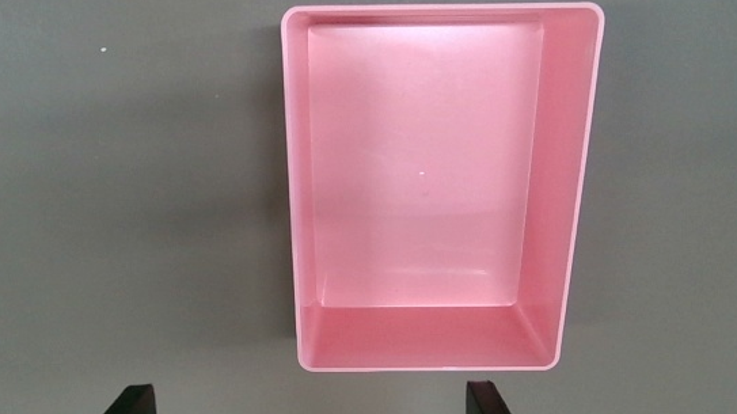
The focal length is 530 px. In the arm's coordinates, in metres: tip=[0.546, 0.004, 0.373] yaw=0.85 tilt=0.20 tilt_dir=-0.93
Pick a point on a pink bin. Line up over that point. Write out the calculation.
Pink bin: pixel (439, 120)
Where the gripper would land: (347, 144)
Gap right in the picture ≈ 0.089 m
Gap up in the picture ≈ 0.025 m
Picture right, in the arm's axes = (cos(yaw), sin(yaw)) = (cos(0.85), sin(0.85)) = (0.660, 0.751)
Picture up, in the arm's axes = (-sin(yaw), cos(yaw)) = (-0.751, 0.660)
Move = gap right × picture right + gap up × picture up = 0.089 × (0.660, 0.751) + 0.025 × (-0.751, 0.660) = (0.040, 0.083) m
Target = tip + move = (0.546, 0.004) + (0.040, 0.083) = (0.586, 0.087) m
Distance to move = √(0.040² + 0.083²) = 0.092 m
Lined up before the move (within 0.02 m)? 0.092 ≥ 0.02, so no
